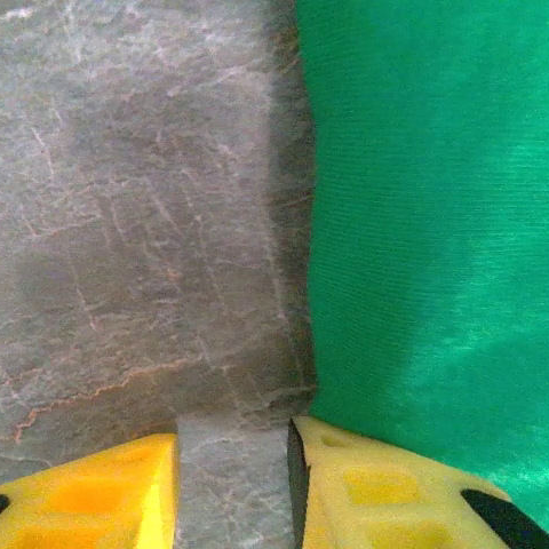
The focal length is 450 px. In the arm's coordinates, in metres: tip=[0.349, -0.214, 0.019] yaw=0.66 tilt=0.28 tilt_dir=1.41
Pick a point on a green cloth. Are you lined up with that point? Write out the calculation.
Green cloth: at (452, 219)
Where the gripper would land: (229, 429)
Gap right in the picture ≈ 0.033 m
Gap up in the picture ≈ 0.048 m
Picture right, in the arm's axes = (cos(yaw), sin(yaw)) = (cos(0.66), sin(0.66)) = (0.790, 0.613)
Picture up, in the arm's axes = (-sin(yaw), cos(yaw)) = (-0.613, 0.790)
Move = gap right * picture right + gap up * picture up = 0.033 * (0.790, 0.613) + 0.048 * (-0.613, 0.790) = (-0.003, 0.058) m
Goal = tip + move = (0.349, -0.214) + (-0.003, 0.058) = (0.346, -0.156) m
Length of the move = sqrt((-0.003)^2 + 0.058^2) = 0.058 m
Lined up (within 0.02 m)? 0.058 >= 0.02, so no
